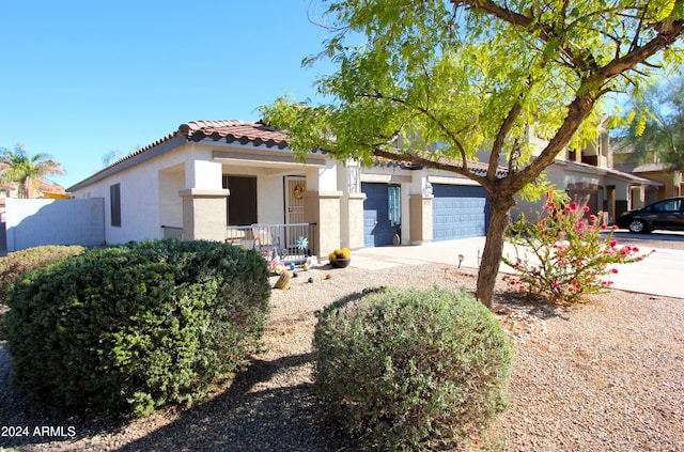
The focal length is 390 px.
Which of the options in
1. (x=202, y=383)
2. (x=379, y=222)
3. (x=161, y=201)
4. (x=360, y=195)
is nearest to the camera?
(x=202, y=383)

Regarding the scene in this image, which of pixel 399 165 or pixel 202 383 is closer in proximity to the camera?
pixel 202 383

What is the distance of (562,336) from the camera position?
4.95 m

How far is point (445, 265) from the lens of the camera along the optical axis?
1050cm

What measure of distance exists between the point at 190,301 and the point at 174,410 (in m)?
0.94

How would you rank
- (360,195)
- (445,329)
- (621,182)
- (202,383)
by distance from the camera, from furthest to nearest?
(621,182) > (360,195) > (202,383) > (445,329)

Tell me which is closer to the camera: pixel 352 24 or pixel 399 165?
pixel 352 24

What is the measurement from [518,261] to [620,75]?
3.29 metres

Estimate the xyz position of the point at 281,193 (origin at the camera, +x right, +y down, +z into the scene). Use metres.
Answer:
(-1.97, -1.04, 12.77)

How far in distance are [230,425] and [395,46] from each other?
4.13 metres

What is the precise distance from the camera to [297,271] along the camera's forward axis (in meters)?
9.66

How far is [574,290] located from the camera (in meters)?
6.43

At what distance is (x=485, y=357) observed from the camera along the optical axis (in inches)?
104

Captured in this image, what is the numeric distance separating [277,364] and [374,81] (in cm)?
333

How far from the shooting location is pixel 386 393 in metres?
2.42

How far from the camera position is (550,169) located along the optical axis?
2019 cm

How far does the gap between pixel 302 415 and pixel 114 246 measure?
8.46ft

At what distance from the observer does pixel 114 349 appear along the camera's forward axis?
2828 millimetres

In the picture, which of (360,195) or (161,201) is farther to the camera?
(360,195)

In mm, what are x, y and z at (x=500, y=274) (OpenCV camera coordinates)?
(3712, 1125, 9164)

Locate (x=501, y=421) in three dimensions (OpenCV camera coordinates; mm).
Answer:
(1241, 1519, 3043)

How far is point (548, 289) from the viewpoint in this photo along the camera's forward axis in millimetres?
6504

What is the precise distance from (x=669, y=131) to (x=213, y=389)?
31.1m
